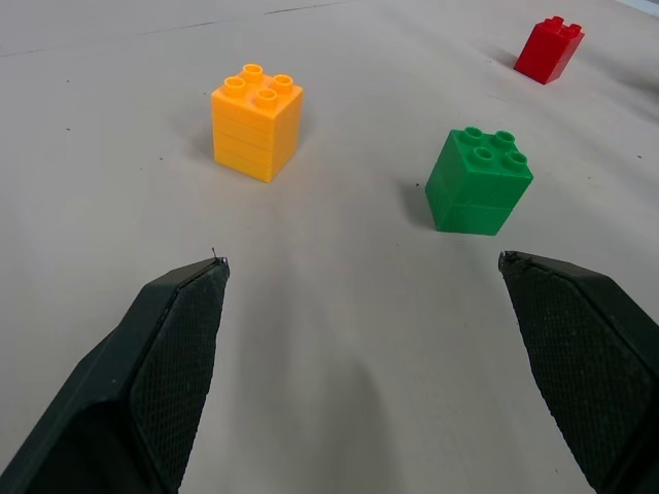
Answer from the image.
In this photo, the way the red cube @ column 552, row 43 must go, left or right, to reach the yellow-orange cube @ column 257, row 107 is left.
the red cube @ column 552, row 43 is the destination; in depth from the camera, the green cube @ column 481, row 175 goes farther
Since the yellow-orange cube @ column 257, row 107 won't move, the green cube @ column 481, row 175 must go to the left in the image to meet it.
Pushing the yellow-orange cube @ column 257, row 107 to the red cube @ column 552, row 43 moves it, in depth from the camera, farther
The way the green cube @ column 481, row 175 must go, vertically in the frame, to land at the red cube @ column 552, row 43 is up.
